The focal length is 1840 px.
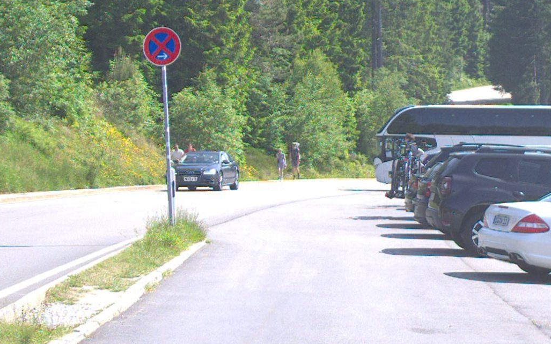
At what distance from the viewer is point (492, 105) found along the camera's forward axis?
71.8 m

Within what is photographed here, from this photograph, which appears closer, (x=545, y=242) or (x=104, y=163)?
(x=545, y=242)

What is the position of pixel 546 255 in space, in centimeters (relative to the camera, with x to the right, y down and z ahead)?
(342, 104, 2308)

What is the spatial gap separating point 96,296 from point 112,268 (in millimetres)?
3311

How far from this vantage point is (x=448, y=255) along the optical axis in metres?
27.1

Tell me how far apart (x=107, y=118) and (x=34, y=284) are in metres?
58.6

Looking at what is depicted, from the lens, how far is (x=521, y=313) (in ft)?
60.4

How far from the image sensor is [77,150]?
6942 cm

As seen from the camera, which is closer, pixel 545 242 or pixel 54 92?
pixel 545 242

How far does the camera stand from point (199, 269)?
23.6 meters

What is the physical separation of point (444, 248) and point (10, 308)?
41.5ft

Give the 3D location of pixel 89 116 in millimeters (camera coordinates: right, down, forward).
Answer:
(-7728, -2290, 76338)

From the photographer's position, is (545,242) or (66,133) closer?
(545,242)

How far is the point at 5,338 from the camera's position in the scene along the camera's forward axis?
1398cm

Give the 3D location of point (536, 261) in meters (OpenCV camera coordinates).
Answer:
(3.31, 1.13, 23.24)

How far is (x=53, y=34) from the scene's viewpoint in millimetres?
72082

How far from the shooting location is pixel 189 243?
85.4 ft

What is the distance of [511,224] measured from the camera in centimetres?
2382

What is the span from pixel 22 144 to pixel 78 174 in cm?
255

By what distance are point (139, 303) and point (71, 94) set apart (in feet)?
185

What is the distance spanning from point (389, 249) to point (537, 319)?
403 inches
